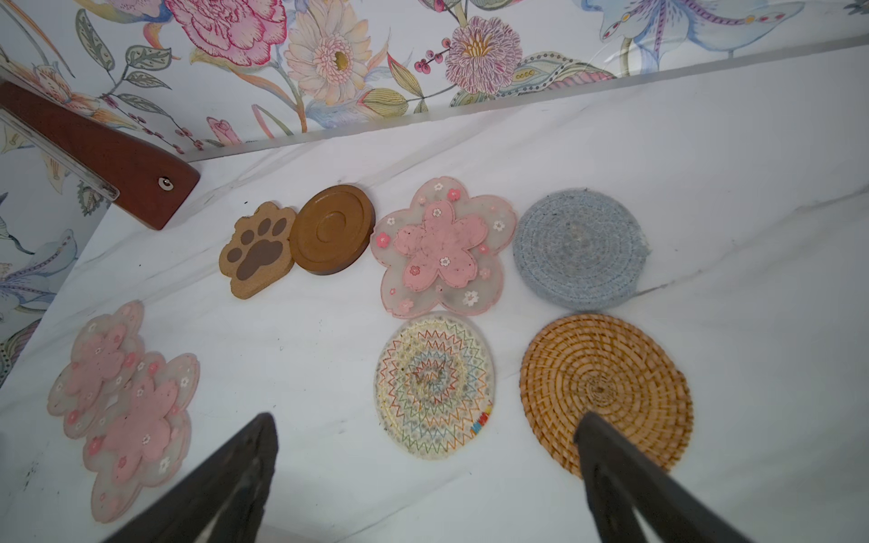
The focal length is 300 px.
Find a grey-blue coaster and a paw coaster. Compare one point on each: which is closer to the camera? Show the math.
Grey-blue coaster: at (580, 250), depth ≈ 26.0 cm
Paw coaster: at (255, 257), depth ≈ 38.2 cm
Comparison: 26.0 < 38.2
Closer: grey-blue coaster
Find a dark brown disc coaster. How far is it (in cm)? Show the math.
Location: (333, 227)
Edge pixels: (297, 262), (367, 198)
Span in pixels = √((367 - 297)² + (262 - 198)²) = 95 px
True span ≈ 10.7 cm
Distance = focal length × true span / span in pixels = 300 × 10.7 / 95 = 33.8 cm
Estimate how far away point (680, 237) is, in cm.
24.6
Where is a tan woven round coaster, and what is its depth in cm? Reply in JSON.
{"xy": [595, 366], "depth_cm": 22.4}
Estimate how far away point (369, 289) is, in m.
0.32
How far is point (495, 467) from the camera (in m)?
0.22
